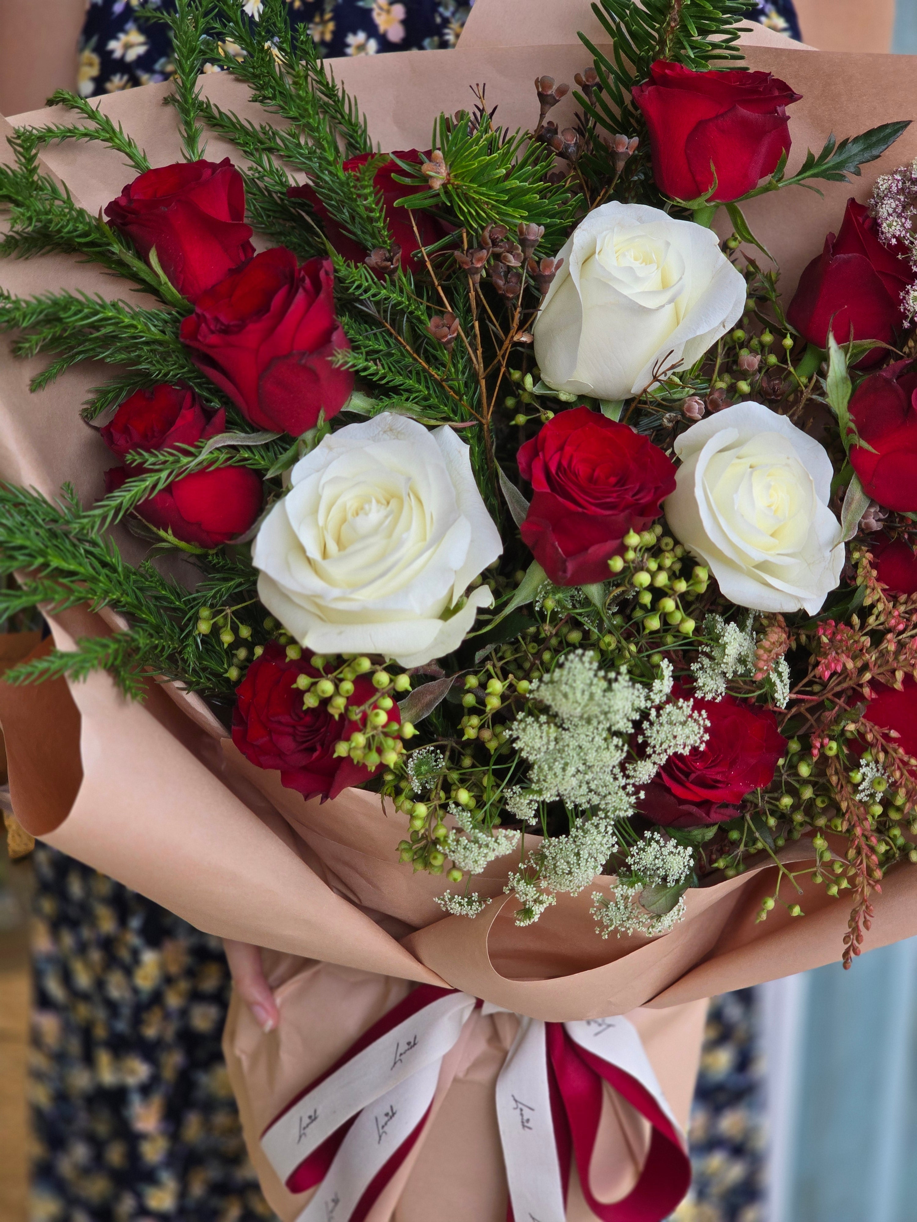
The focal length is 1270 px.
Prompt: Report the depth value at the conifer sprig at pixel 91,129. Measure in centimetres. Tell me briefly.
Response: In camera coordinates, the conifer sprig at pixel 91,129 has a depth of 48.7 centimetres.

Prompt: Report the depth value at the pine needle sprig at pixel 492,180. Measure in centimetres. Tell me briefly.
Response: In camera coordinates, the pine needle sprig at pixel 492,180 has a depth of 42.5 centimetres.

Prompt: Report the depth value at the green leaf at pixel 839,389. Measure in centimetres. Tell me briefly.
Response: In camera coordinates, the green leaf at pixel 839,389 has a depth of 45.0 centimetres.

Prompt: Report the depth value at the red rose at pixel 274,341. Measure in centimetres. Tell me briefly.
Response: In camera coordinates, the red rose at pixel 274,341 has a depth of 41.5 centimetres.

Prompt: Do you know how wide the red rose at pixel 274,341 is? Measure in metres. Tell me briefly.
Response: Side to side, the width of the red rose at pixel 274,341 is about 0.058 metres.

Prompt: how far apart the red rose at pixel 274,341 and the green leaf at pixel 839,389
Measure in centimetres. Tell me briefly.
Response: Straight-line distance, the red rose at pixel 274,341 to the green leaf at pixel 839,389: 19.8 centimetres.

